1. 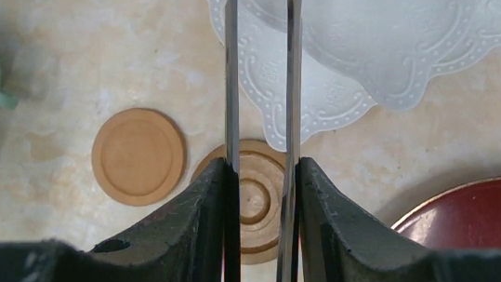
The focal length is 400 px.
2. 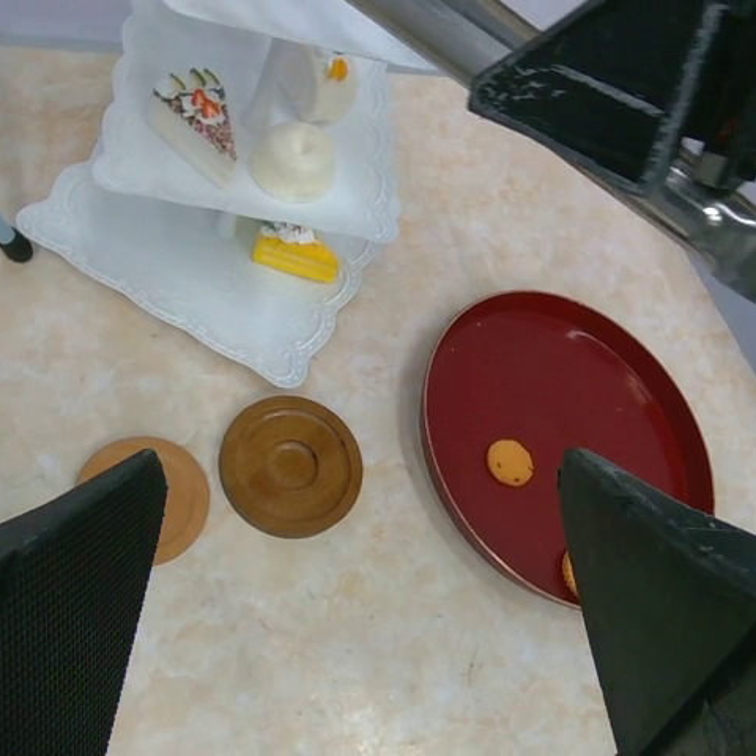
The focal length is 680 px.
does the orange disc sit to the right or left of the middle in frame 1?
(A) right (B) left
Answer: (B) left
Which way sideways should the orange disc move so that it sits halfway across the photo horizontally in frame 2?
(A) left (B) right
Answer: (B) right
